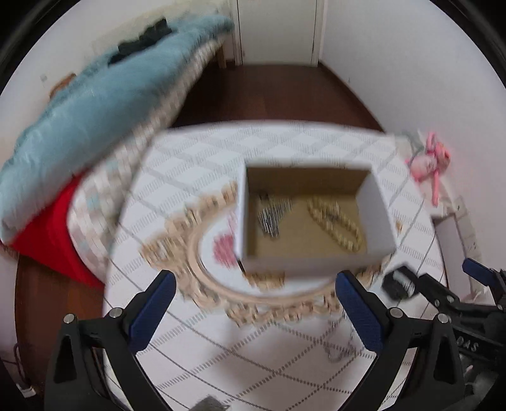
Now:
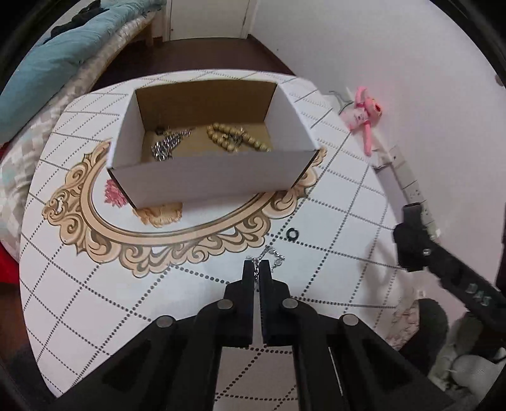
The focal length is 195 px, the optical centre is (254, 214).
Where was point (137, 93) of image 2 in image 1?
[248, 169]
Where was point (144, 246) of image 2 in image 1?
[249, 304]
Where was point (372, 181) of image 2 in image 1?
[434, 253]
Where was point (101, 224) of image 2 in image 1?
[210, 280]
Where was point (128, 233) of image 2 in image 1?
[235, 292]
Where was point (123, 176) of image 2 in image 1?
[248, 261]
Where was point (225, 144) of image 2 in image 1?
[324, 222]
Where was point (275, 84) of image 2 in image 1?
[369, 171]
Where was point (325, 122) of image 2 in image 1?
[403, 193]
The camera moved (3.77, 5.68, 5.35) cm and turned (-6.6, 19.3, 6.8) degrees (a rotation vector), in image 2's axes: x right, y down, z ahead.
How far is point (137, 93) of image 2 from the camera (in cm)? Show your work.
Same point in image 1: (248, 169)
Lens distortion: too large to triangulate
Depth by eye ≈ 15.5 cm
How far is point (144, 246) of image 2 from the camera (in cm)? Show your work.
Same point in image 1: (249, 304)
Lens distortion: too large to triangulate
Depth by eye ≈ 16.1 cm
